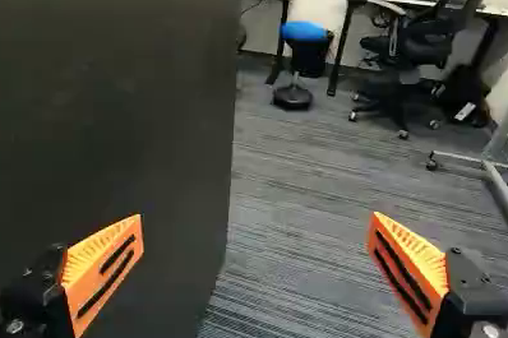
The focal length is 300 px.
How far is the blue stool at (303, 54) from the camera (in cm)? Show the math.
Physical size ≈ 62.6 cm
Edges: (297, 109), (308, 21)
Apparent size = √((308 - 297)² + (109 - 21)²) = 89 px
Distance = focal length · physical size / apparent size = 300 · 62.6 / 89 = 211.0 cm
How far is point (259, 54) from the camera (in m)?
3.283
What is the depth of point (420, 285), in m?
0.128
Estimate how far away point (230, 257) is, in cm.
121.9
